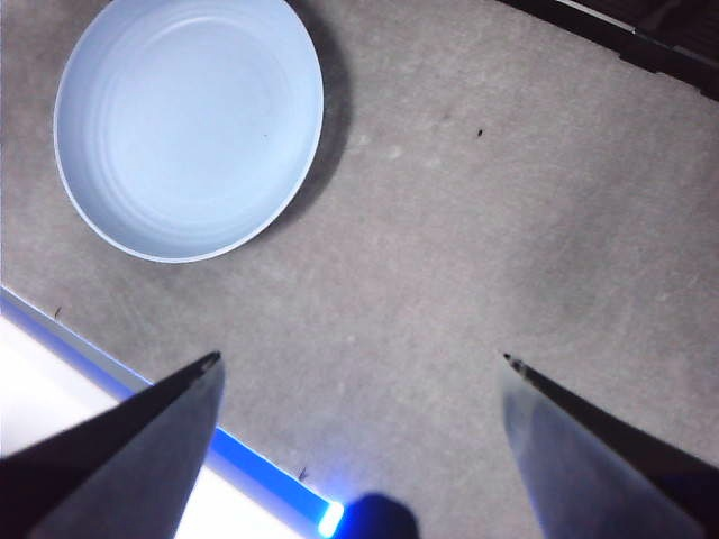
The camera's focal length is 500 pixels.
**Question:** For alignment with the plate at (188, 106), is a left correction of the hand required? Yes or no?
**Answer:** yes

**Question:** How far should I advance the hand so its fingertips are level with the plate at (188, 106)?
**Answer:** 10.4 in

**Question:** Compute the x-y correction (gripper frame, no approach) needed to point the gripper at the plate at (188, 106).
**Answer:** 5.0 in left, then 1.9 in up

